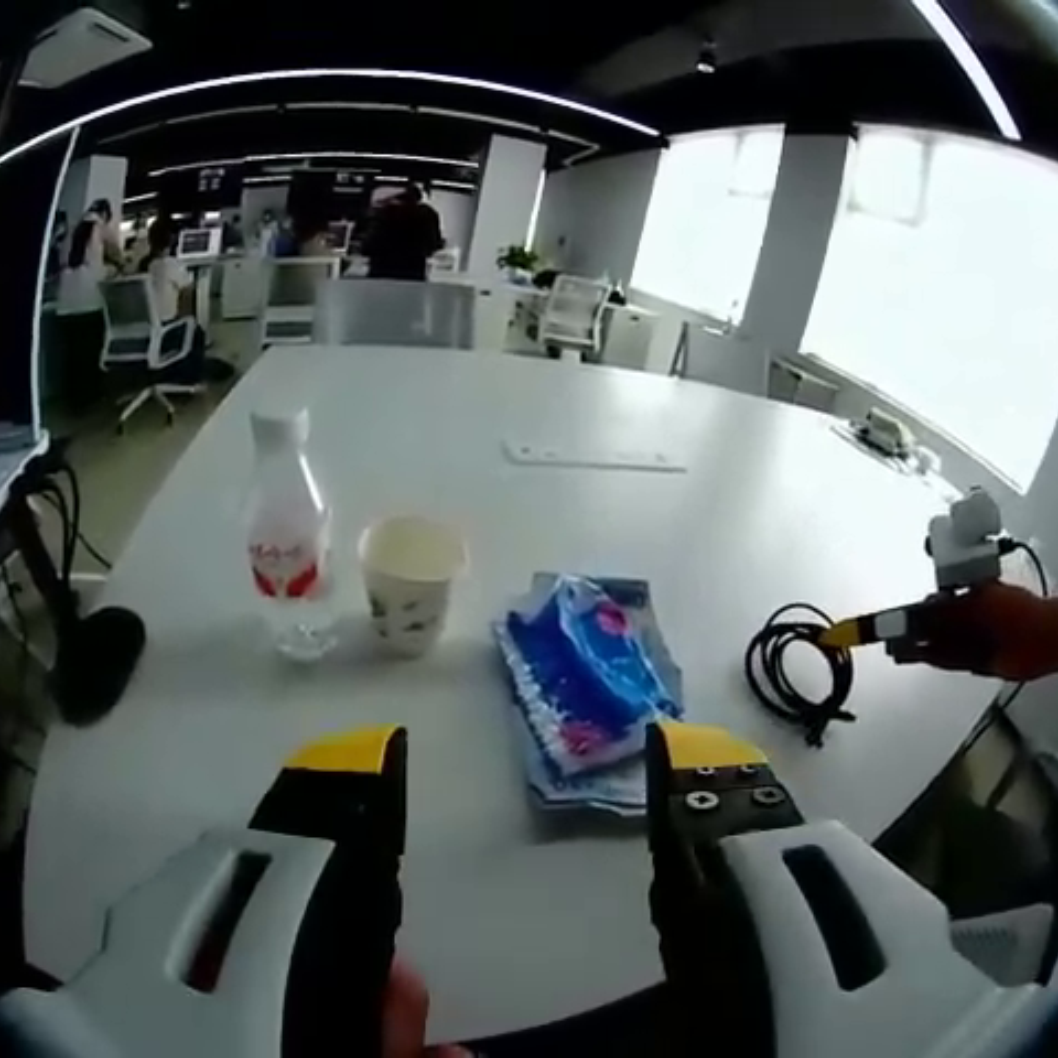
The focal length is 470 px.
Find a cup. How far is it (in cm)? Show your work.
Location: (413, 556)
Opposite edges: (413, 516), (413, 655)
Apparent size = 655 − 516 = 139 px
Physical size ≈ 9.8 cm
Depth = focal length × physical size / apparent size = 470 × 9.8 / 139 = 33.1 cm
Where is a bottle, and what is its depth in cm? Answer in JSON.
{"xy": [289, 519], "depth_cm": 23.4}
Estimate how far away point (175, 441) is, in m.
1.904
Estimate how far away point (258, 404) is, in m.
0.639
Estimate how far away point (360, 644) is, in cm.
31.8
